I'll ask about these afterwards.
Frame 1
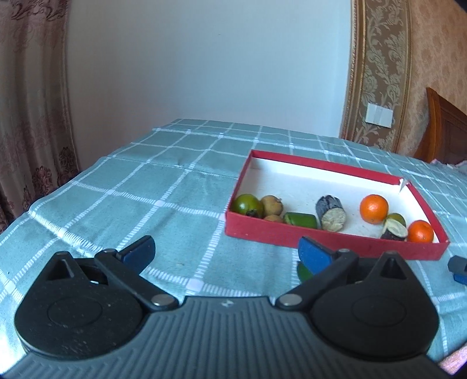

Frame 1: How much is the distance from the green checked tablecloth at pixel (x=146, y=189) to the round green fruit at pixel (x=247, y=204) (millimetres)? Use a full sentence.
Between the green checked tablecloth at pixel (x=146, y=189) and the round green fruit at pixel (x=247, y=204), the distance is 162 mm.
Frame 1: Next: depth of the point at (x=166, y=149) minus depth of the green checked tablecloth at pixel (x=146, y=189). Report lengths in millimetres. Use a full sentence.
The distance from the camera to the point at (x=166, y=149) exceeds that to the green checked tablecloth at pixel (x=146, y=189) by 148 mm.
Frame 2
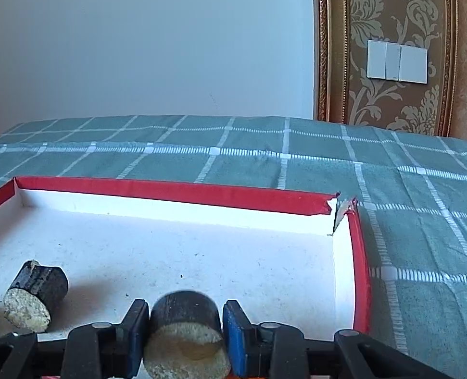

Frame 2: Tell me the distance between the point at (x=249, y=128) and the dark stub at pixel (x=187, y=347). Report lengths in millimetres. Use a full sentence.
Taking depth into account, the point at (x=249, y=128) and the dark stub at pixel (x=187, y=347) are 471 mm apart.
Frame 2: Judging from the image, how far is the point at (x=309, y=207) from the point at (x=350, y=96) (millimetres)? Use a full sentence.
From the point at (x=309, y=207) to the point at (x=350, y=96) it is 599 mm.
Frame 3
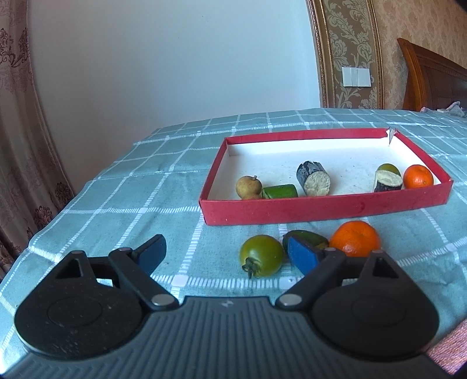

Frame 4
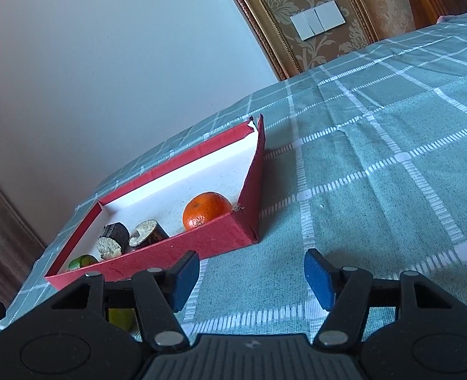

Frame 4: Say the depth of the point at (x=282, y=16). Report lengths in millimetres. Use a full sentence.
From where the picture was taken, the point at (x=282, y=16) is about 752 mm away.
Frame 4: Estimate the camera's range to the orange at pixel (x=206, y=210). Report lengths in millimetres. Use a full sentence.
The camera depth at the orange at pixel (x=206, y=210) is 230 mm.
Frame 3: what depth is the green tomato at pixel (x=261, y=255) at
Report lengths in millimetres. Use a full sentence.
Relative to the camera, the green tomato at pixel (x=261, y=255) sits at a depth of 154 mm.
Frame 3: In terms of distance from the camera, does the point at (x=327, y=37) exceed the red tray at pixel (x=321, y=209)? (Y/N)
Y
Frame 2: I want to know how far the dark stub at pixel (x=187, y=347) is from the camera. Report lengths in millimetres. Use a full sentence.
The depth of the dark stub at pixel (x=187, y=347) is 113 mm.
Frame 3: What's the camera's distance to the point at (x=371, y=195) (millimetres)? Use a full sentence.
The point at (x=371, y=195) appears at a camera distance of 178 mm.
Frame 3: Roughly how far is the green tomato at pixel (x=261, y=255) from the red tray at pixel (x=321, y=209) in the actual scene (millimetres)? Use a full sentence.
A straight line from the green tomato at pixel (x=261, y=255) to the red tray at pixel (x=321, y=209) would be 84 mm long.
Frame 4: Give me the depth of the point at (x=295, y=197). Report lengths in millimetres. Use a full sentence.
The point at (x=295, y=197) lies at roughly 232 mm from the camera.
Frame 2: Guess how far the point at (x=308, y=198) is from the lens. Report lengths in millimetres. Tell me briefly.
The point at (x=308, y=198) sits 287 mm from the camera.
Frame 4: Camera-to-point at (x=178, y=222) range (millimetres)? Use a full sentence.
As far as I can tell, the point at (x=178, y=222) is 311 mm from the camera.
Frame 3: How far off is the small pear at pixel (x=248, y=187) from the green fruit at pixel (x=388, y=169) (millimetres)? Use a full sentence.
The real-world distance between the green fruit at pixel (x=388, y=169) and the small pear at pixel (x=248, y=187) is approximately 177 mm.
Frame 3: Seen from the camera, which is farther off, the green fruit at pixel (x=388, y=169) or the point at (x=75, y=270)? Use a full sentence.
Comparing the point at (x=75, y=270) and the green fruit at pixel (x=388, y=169), the more distant object is the green fruit at pixel (x=388, y=169).
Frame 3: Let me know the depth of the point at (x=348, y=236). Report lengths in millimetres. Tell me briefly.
The depth of the point at (x=348, y=236) is 142 mm.
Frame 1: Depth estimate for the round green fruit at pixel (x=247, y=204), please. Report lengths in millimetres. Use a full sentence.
The depth of the round green fruit at pixel (x=247, y=204) is 240 mm.
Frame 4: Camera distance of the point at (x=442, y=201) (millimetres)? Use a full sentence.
The range from the camera to the point at (x=442, y=201) is 141 mm.
